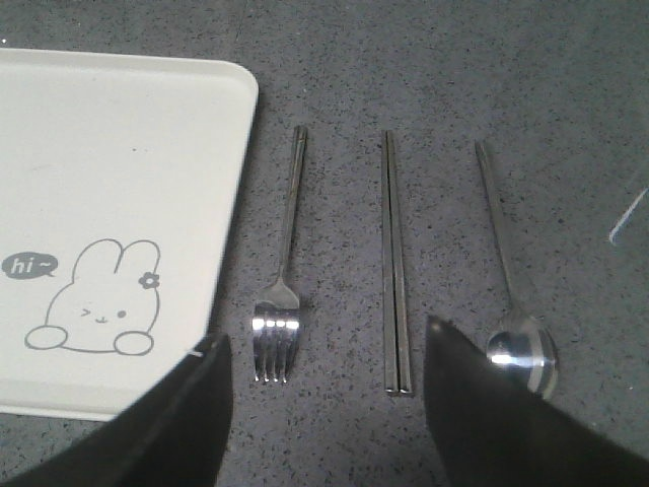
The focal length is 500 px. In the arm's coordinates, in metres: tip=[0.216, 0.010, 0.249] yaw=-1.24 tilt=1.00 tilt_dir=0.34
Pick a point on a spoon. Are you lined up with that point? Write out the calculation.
Spoon: at (521, 349)
Where the gripper would land if it went straight down: (345, 485)
Error right in the image: about 0.096 m
Error up in the image: about 0.064 m
Image right, in the arm's axes = (cos(yaw), sin(yaw)) = (cos(-1.24), sin(-1.24)) = (0.325, -0.946)
Image up, in the arm's axes = (-sin(yaw), cos(yaw)) = (0.946, 0.325)
Move = error right * image right + error up * image up = 0.096 * (0.325, -0.946) + 0.064 * (0.946, 0.325) = (0.092, -0.070) m
Goal = tip + move = (0.216, 0.010) + (0.092, -0.070) = (0.308, -0.060) m
Length of the move = sqrt(0.092^2 + (-0.070)^2) = 0.116 m
Lined up (within 0.02 m)? 0.116 >= 0.02, so no
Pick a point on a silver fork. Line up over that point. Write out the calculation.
Silver fork: at (276, 319)
Where the gripper would land if it went straight down: (345, 485)
Error right in the image: about -0.034 m
Error up in the image: about 0.082 m
Image right, in the arm's axes = (cos(yaw), sin(yaw)) = (cos(-1.24), sin(-1.24)) = (0.325, -0.946)
Image up, in the arm's axes = (-sin(yaw), cos(yaw)) = (0.946, 0.325)
Move = error right * image right + error up * image up = -0.034 * (0.325, -0.946) + 0.082 * (0.946, 0.325) = (0.067, 0.059) m
Goal = tip + move = (0.216, 0.010) + (0.067, 0.059) = (0.283, 0.069) m
Length of the move = sqrt(0.067^2 + 0.059^2) = 0.089 m
Lined up before the move (within 0.02 m)? 0.089 >= 0.02, so no
